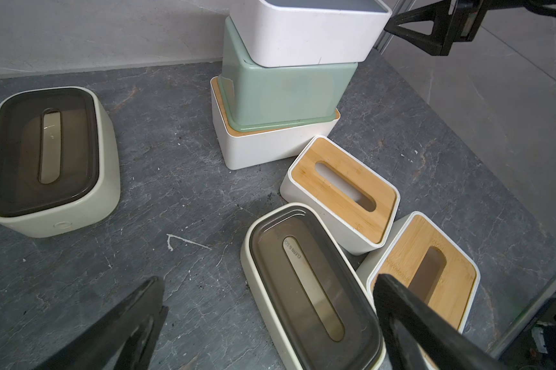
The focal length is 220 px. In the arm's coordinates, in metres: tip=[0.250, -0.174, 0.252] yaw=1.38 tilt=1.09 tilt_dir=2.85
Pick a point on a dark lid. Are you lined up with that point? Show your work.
Dark lid: pixel (44, 155)
Spot straight below the gripper: (236, 316)
Error right in the image ≈ -0.266 m
Error up in the image ≈ 0.160 m
Image right, in the arm's axes = (cos(yaw), sin(yaw)) = (cos(1.38), sin(1.38)) = (0.190, 0.982)
Image up, in the arm's axes = (-sin(yaw), cos(yaw)) = (-0.982, 0.190)
Move = error right × image right + error up × image up = -0.266 × (0.190, 0.982) + 0.160 × (-0.982, 0.190) = (-0.208, -0.231) m
Target = tip + move = (0.250, -0.174) + (-0.208, -0.231) = (0.042, -0.405) m
Distance to move = √((-0.208)² + (-0.231)²) = 0.311 m
Lined up (within 0.02 m)? 0.311 ≥ 0.02, so no
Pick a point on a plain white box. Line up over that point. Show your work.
Plain white box: pixel (308, 34)
Spot straight below the gripper: (236, 316)
Error right in the image ≈ 0.043 m
Error up in the image ≈ 0.242 m
Image right, in the arm's axes = (cos(yaw), sin(yaw)) = (cos(1.38), sin(1.38)) = (0.190, 0.982)
Image up, in the arm's axes = (-sin(yaw), cos(yaw)) = (-0.982, 0.190)
Move = error right × image right + error up × image up = 0.043 × (0.190, 0.982) + 0.242 × (-0.982, 0.190) = (-0.229, 0.088) m
Target = tip + move = (0.250, -0.174) + (-0.229, 0.088) = (0.021, -0.086) m
Distance to move = √((-0.229)² + 0.088²) = 0.245 m
Lined up to begin with (within 0.02 m)? 0.245 ≥ 0.02, so no
